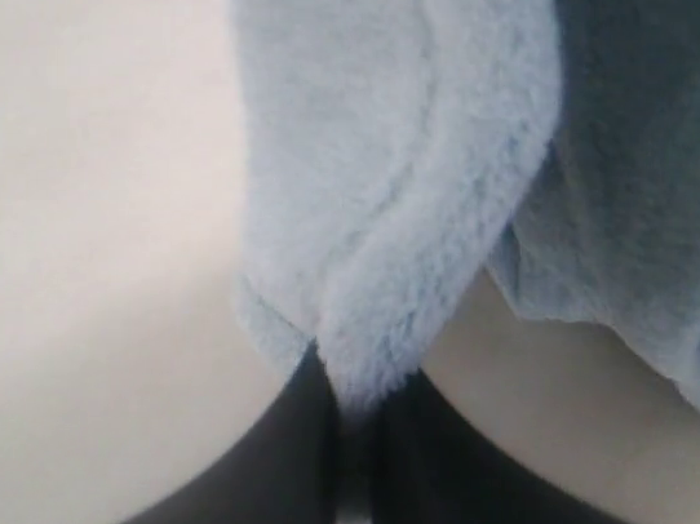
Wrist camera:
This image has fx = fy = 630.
How far into the scene is the point at [25, 79], counting from the camera (centimetres)? Roughly is fine. Number only.
34
How far into the scene is the point at [186, 70], counting from the camera (centimetres)? Roughly is fine. Number only.
35
The point at [10, 411] or the point at [261, 467], which one's closer?
point at [261, 467]
depth of the point at [187, 460]
Give it in centimetres. Roughly is fine. Number only.
23
